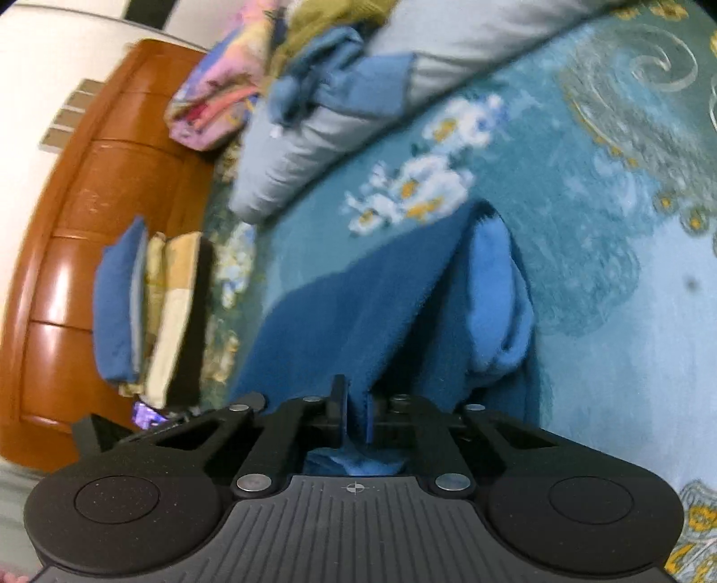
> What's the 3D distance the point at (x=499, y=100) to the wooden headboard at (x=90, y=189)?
113.0 cm.
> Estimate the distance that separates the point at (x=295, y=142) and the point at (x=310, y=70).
10.9 cm.
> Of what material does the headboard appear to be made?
Polished brown wood
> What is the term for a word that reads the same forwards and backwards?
A palindrome
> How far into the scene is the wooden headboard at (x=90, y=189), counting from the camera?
77.7 cm.
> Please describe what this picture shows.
A black robotic gripper is positioned at a dark blue cloth on a bed with a blue floral cover, with cushions, other fabrics and a brown headboard in the background.
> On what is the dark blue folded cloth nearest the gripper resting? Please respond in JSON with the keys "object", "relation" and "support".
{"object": "dark blue folded cloth", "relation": "on", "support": "bed with a floral patterned cover"}
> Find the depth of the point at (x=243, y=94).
83.8 cm.
